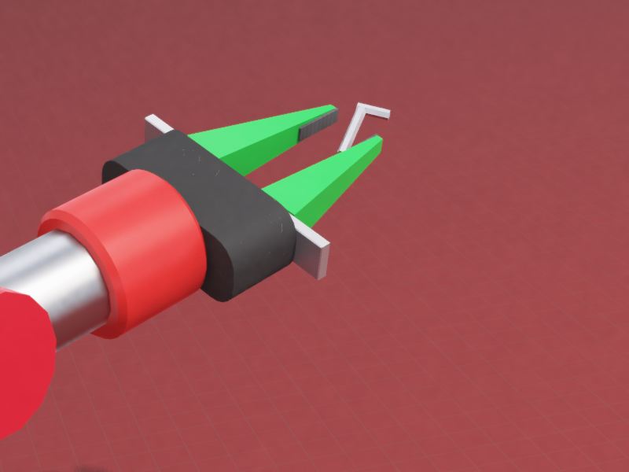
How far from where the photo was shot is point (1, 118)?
2.09 meters

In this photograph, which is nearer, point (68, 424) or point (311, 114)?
point (311, 114)

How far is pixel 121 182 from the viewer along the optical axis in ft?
2.21

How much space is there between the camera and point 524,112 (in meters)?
2.04

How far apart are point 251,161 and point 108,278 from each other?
129 mm

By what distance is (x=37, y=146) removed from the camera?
1.95 m

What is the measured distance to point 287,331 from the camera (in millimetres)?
1353

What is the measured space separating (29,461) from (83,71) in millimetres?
1296

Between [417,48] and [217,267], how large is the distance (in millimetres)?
1795

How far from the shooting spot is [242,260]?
26.40 inches

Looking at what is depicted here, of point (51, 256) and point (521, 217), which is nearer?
point (51, 256)

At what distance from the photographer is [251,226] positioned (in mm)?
677

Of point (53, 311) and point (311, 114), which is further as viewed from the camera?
point (311, 114)

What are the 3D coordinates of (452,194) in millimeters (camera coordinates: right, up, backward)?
(159, 48, -1711)

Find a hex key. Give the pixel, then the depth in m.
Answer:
(358, 120), 0.772 m

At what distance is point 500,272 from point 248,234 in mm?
831

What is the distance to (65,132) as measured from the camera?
2.01 m

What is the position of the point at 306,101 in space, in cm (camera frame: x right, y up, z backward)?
(-1.2, 19.4, -213.1)
